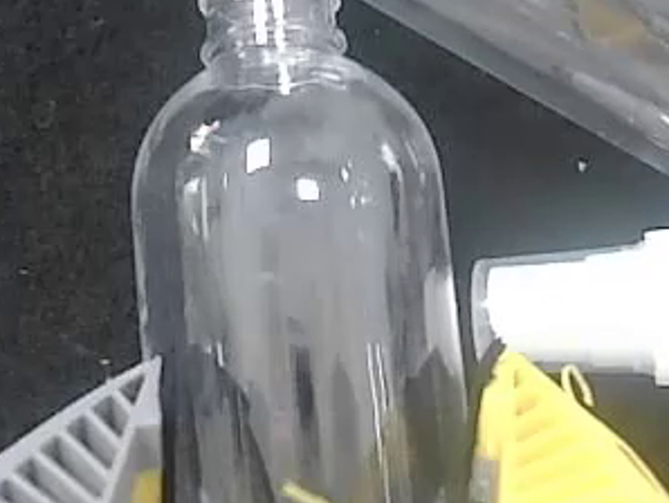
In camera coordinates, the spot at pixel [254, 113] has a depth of 0.130 m.
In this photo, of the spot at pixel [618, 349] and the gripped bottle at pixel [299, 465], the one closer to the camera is the gripped bottle at pixel [299, 465].
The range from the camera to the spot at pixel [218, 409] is 0.126 m.
